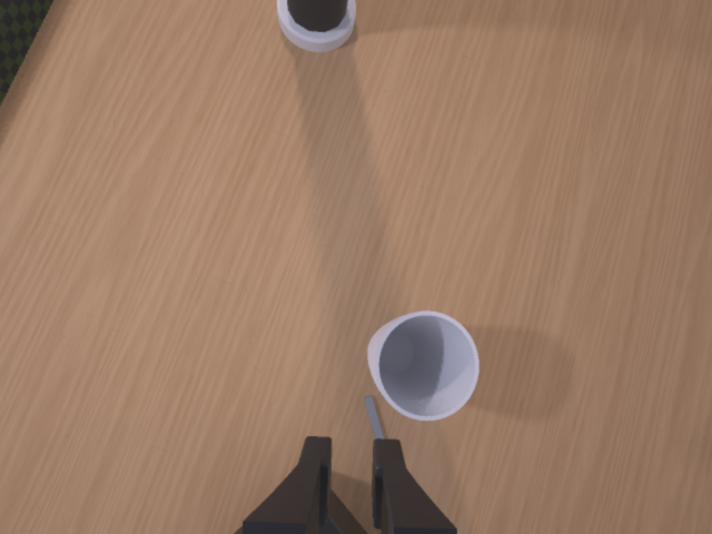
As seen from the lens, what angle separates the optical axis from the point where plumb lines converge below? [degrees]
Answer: 10
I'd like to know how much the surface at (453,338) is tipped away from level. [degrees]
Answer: 86
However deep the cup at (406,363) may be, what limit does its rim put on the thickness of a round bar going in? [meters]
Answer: 0.078
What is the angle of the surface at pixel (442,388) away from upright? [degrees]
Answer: 6
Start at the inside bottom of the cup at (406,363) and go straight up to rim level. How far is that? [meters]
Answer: 0.131
